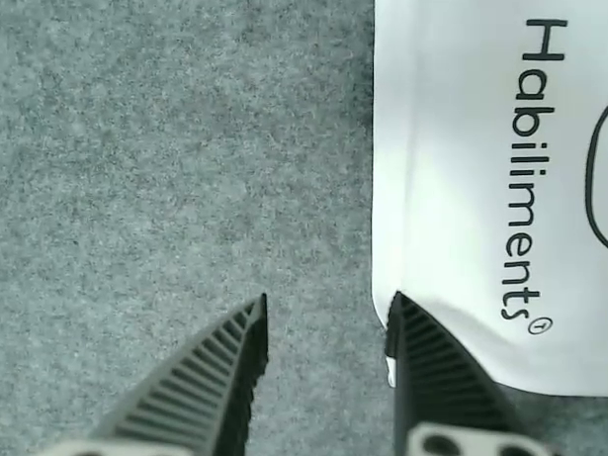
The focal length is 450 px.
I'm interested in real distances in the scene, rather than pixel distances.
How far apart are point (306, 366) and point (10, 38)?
21.7 centimetres

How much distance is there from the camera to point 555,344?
231mm

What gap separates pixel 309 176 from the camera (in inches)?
8.48

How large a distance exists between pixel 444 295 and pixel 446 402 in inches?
5.77

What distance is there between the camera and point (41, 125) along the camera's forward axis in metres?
0.216

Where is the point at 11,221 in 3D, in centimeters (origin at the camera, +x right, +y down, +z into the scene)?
(-15.0, -0.4, 23.0)

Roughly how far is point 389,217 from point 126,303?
145 millimetres

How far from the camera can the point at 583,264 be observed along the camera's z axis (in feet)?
0.718

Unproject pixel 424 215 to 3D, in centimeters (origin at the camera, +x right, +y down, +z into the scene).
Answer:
(5.9, -0.6, 21.7)

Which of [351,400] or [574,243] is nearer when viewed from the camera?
[574,243]

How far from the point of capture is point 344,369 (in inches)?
9.54

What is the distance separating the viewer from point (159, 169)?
0.219 meters

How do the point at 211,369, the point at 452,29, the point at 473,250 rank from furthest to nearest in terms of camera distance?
the point at 473,250 → the point at 452,29 → the point at 211,369

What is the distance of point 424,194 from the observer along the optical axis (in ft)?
0.703

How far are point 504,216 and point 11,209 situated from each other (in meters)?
0.246

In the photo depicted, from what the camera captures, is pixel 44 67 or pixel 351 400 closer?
pixel 44 67

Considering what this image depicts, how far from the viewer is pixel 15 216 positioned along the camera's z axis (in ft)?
0.751
